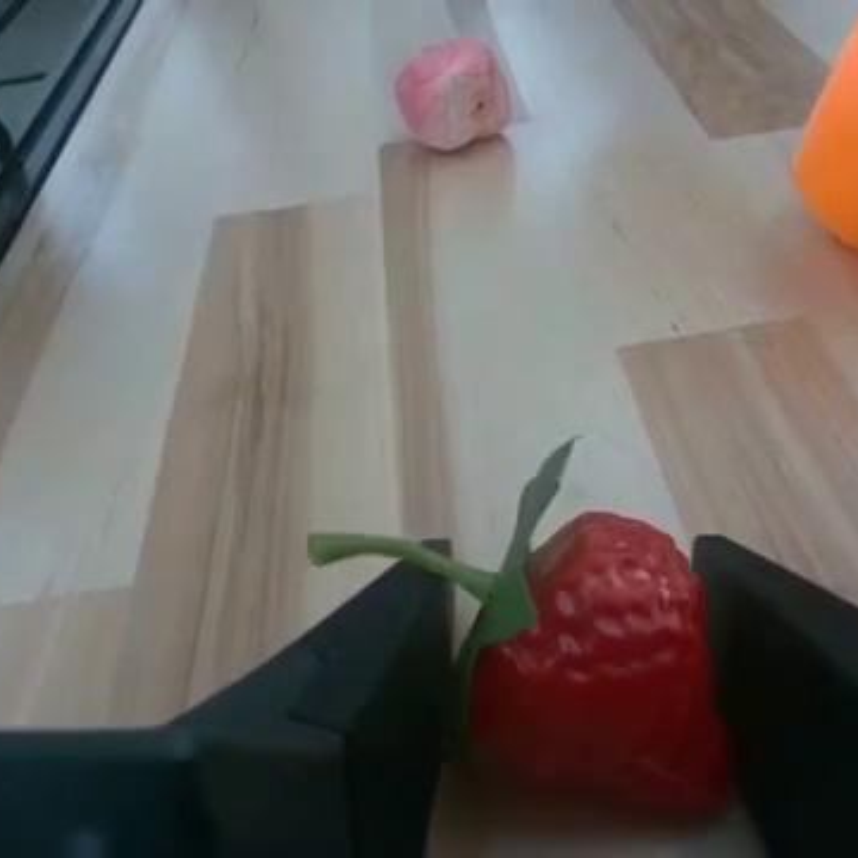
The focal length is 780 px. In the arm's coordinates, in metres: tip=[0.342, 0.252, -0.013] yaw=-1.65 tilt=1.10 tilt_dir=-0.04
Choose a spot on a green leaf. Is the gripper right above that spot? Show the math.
Green leaf: at (504, 573)
Where the gripper would land: (577, 566)
Offset right in the image ≈ -0.008 m
Offset up in the image ≈ -0.010 m
Image right, in the arm's axes = (cos(yaw), sin(yaw)) = (cos(-1.65), sin(-1.65)) = (-0.079, -0.997)
Image up, in the arm's axes = (-sin(yaw), cos(yaw)) = (0.997, -0.079)
Move = offset right × image right + offset up × image up = -0.008 × (-0.079, -0.997) + (-0.010) × (0.997, -0.079) = (-0.009, 0.009) m
Target = tip + move = (0.342, 0.252) + (-0.009, 0.009) = (0.333, 0.261) m
Distance to move = √((-0.009)² + 0.009²) = 0.013 m
Lined up (within 0.02 m)? 0.013 < 0.02, so yes
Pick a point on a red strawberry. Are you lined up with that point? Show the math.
Red strawberry: at (599, 668)
Where the gripper would land: (577, 566)
Offset right in the image ≈ 0.002 m
Offset up in the image ≈ -0.022 m
Image right, in the arm's axes = (cos(yaw), sin(yaw)) = (cos(-1.65), sin(-1.65)) = (-0.079, -0.997)
Image up, in the arm's axes = (-sin(yaw), cos(yaw)) = (0.997, -0.079)
Move = offset right × image right + offset up × image up = 0.002 × (-0.079, -0.997) + (-0.022) × (0.997, -0.079) = (-0.022, 0.000) m
Target = tip + move = (0.342, 0.252) + (-0.022, 0.000) = (0.320, 0.252) m
Distance to move = √((-0.022)² + 0.000²) = 0.022 m
Lined up (within 0.02 m)? 0.022 ≥ 0.02, so no
